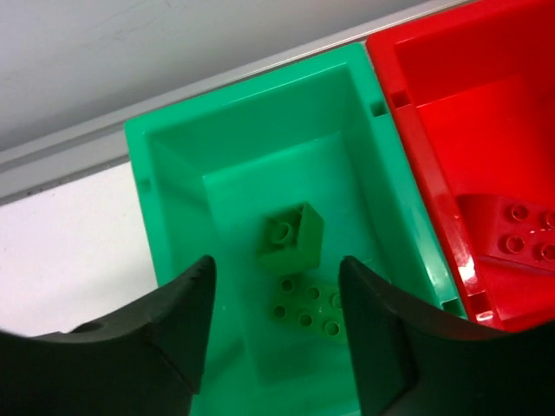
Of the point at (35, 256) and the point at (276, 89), the point at (276, 89) is higher.
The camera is 8.8 inches above the table.
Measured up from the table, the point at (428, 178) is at 3.2 inches.
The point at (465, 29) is 3.1 inches above the table.
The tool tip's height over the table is 2.9 inches.
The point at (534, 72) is 0.8 inches above the table.
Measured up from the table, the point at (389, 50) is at 3.3 inches.
